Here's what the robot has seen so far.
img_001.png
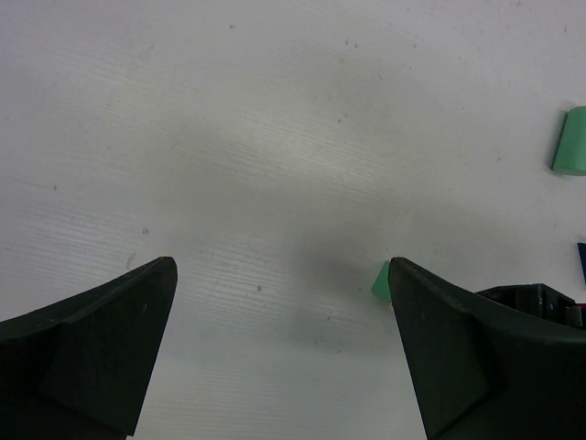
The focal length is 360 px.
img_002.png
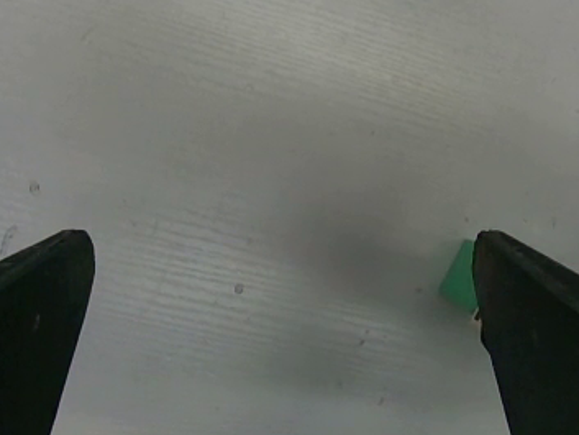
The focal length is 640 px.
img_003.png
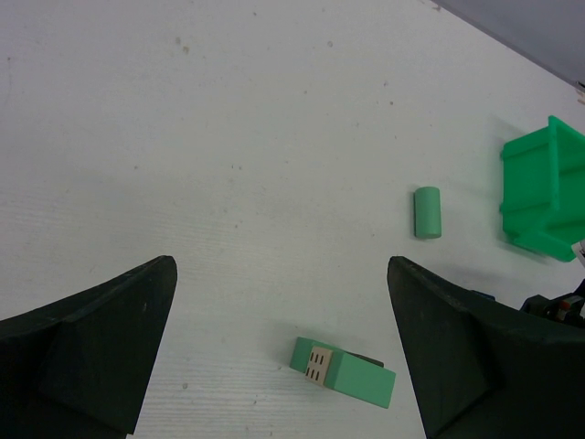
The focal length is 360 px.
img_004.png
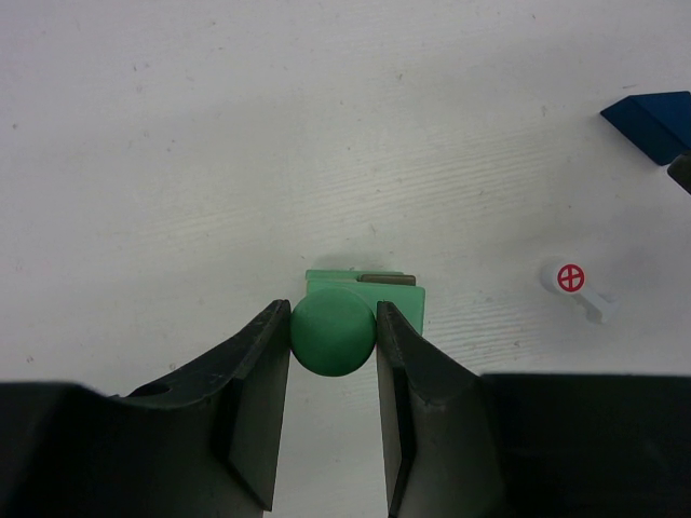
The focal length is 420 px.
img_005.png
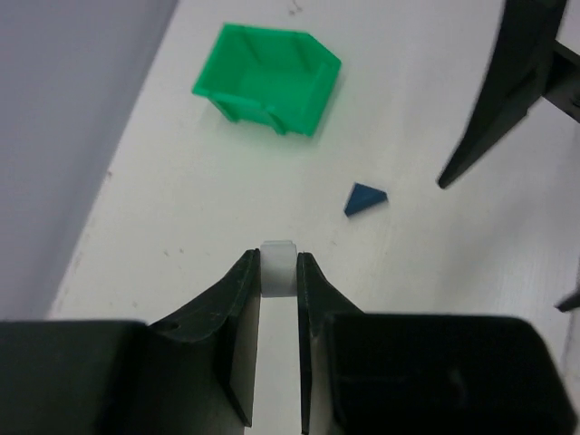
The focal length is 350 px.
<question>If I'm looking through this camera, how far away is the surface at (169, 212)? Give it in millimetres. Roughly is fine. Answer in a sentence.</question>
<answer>It's roughly 561 mm from the lens.</answer>
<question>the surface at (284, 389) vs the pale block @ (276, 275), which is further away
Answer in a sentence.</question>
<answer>The surface at (284, 389) lies farther out.</answer>
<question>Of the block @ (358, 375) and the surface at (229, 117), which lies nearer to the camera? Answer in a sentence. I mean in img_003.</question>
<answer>The block @ (358, 375) is closest.</answer>
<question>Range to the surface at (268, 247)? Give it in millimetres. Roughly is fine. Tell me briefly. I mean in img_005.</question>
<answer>Roughly 150 mm from the viewpoint.</answer>
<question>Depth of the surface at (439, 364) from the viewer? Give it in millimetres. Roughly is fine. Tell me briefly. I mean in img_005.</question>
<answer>Depth: 30 mm.</answer>
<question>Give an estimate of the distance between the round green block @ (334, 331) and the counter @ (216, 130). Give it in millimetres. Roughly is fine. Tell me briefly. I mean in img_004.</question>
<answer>Approximately 194 mm.</answer>
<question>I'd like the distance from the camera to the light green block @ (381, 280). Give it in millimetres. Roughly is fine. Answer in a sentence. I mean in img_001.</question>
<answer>It's roughly 294 mm from the lens.</answer>
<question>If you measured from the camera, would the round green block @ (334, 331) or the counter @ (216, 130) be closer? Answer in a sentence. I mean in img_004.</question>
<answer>The closer one is the round green block.</answer>
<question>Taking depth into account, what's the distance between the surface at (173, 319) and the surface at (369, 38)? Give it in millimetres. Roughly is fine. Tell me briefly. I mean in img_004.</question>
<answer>Straight line: 226 mm.</answer>
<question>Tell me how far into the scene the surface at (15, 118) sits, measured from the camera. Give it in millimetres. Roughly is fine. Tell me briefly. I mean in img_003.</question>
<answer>Estimated at 270 mm.</answer>
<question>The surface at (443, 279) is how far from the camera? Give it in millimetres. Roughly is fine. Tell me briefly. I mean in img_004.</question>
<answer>Estimated at 280 mm.</answer>
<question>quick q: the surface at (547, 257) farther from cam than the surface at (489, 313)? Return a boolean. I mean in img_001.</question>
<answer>True</answer>
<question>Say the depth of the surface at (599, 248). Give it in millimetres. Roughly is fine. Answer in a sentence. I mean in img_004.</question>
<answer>That's 285 mm.</answer>
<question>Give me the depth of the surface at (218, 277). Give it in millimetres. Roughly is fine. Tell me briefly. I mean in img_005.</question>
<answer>Depth: 504 mm.</answer>
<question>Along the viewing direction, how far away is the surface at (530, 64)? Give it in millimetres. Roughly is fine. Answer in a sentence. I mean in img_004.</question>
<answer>The depth is 285 mm.</answer>
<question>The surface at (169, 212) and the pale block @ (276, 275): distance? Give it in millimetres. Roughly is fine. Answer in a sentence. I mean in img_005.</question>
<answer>They're about 458 mm apart.</answer>
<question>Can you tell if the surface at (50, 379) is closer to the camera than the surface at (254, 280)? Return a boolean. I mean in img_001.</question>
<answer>True</answer>
